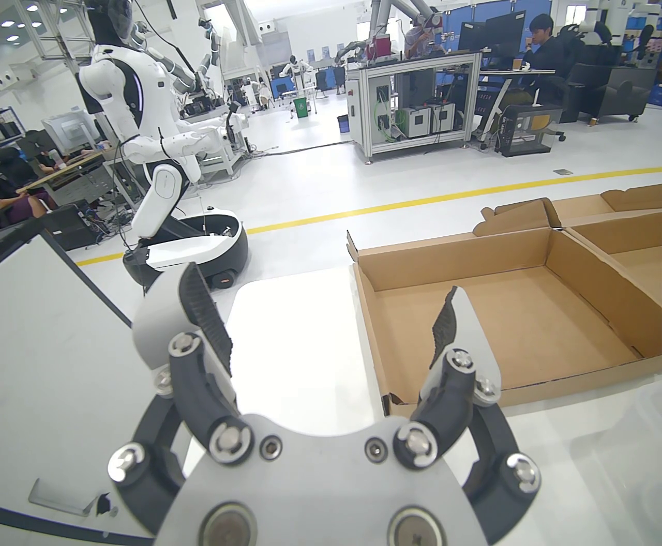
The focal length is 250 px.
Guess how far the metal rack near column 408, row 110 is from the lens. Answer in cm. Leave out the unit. 264
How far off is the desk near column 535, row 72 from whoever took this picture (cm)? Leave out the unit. 211
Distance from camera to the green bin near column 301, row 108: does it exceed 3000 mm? Yes
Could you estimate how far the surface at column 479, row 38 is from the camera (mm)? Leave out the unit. 2326
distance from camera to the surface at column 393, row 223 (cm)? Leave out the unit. 188
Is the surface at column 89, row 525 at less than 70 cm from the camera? Yes
